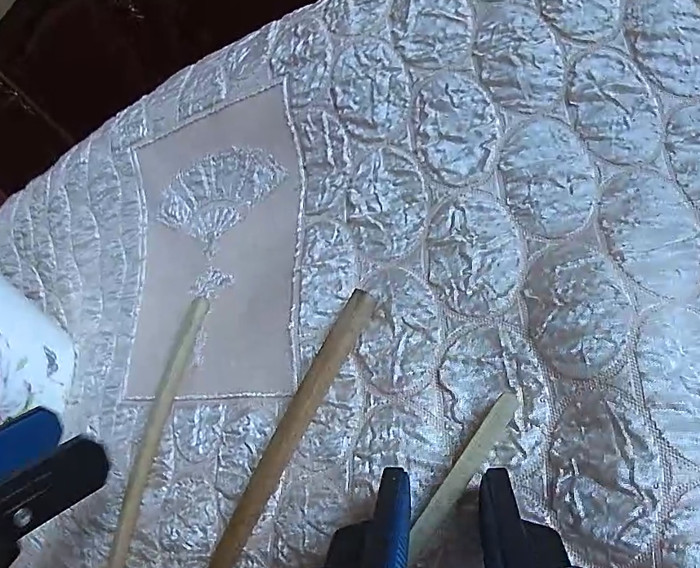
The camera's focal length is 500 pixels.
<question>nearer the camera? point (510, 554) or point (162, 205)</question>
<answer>point (510, 554)</answer>
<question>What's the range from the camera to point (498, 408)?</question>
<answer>around 12.8 cm</answer>
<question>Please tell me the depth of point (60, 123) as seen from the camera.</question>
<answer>around 100.7 cm</answer>
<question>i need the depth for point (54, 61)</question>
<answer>around 86.6 cm</answer>
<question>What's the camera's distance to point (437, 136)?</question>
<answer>around 17.2 cm</answer>
